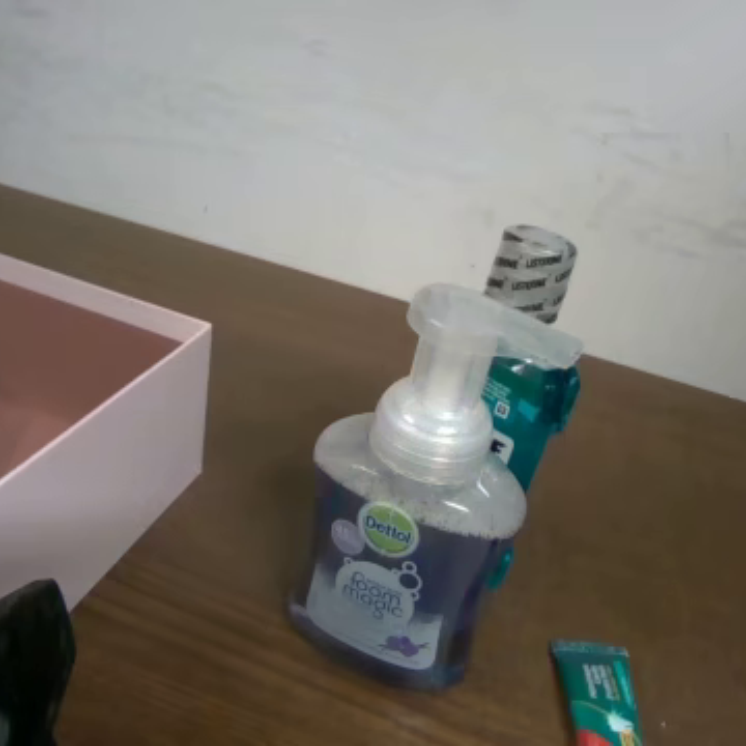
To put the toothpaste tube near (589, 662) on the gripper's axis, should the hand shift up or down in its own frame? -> down
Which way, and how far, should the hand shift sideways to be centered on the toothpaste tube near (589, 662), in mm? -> right 87 millimetres
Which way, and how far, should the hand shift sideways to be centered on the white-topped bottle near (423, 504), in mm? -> right 10 millimetres
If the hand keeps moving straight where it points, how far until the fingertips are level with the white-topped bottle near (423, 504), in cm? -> 11.9 centimetres
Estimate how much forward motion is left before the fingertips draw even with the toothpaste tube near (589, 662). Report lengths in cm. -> 14.7 centimetres
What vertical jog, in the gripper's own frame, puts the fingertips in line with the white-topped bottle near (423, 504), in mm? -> down 66 millimetres
